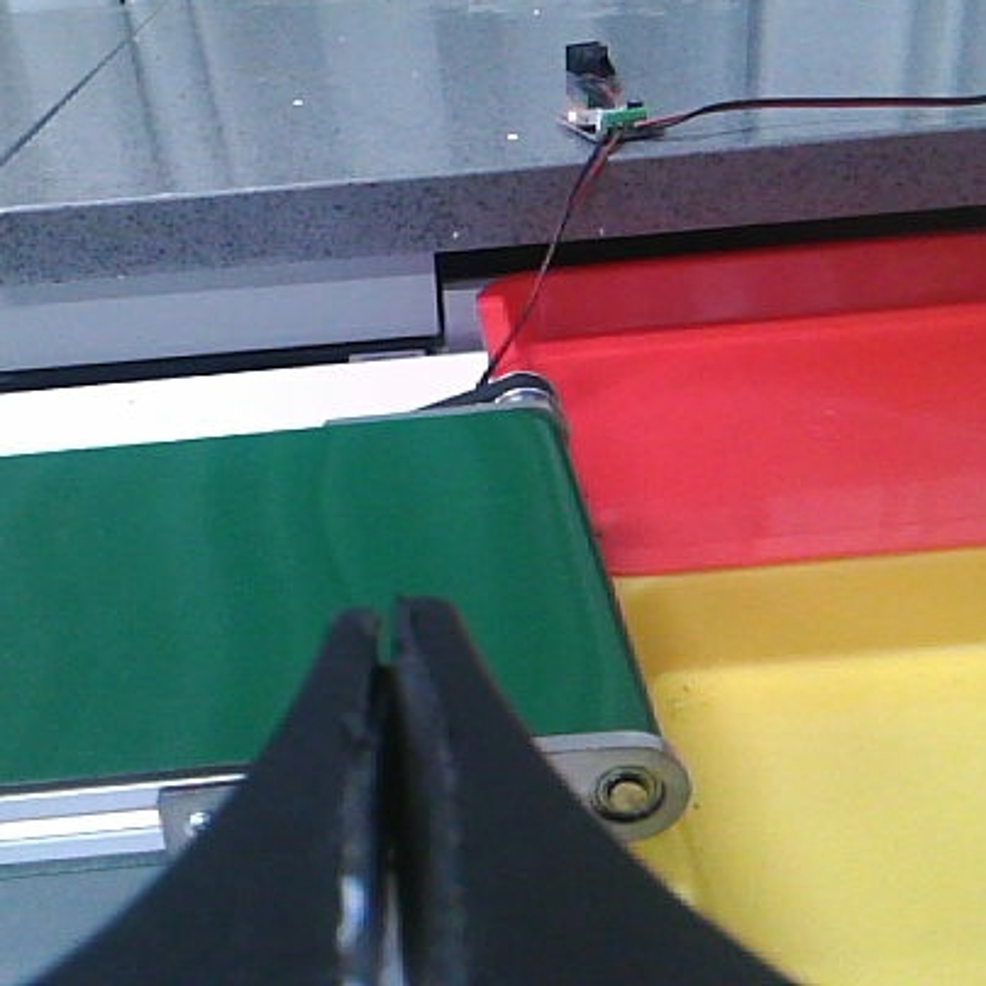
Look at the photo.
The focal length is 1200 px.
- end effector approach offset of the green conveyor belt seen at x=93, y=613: 0.178 meters.
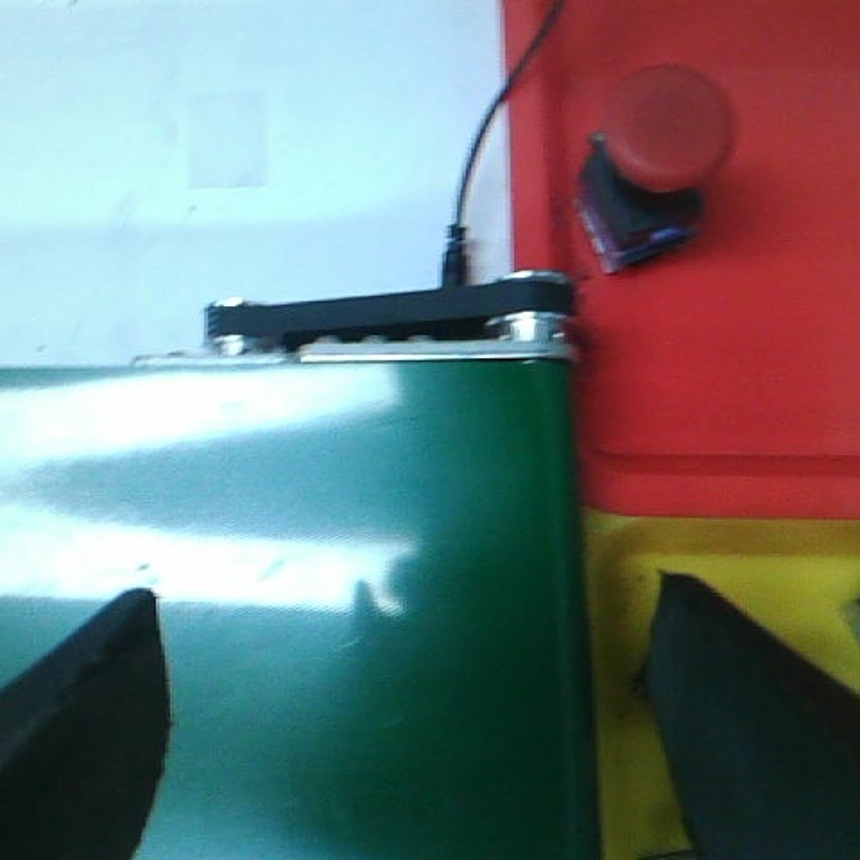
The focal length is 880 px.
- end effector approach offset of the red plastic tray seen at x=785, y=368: 0.203 meters.
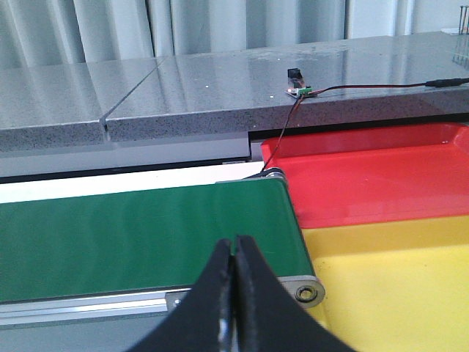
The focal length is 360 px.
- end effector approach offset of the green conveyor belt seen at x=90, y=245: 0.177 meters.
